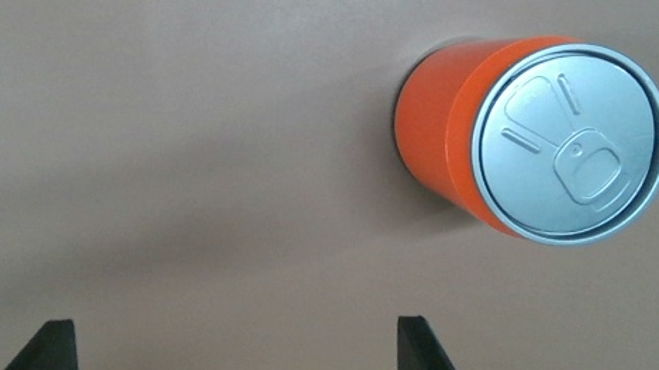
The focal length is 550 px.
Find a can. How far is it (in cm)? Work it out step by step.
Location: (541, 132)
Opposite edges: (532, 38), (532, 239)
Apparent size = 239 - 38 = 201 px
Physical size ≈ 16.6 cm
Depth = focal length * physical size / apparent size = 550 * 16.6 / 201 = 45.4 cm
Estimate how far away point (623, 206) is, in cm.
45.4
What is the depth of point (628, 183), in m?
0.45
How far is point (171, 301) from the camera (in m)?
0.65
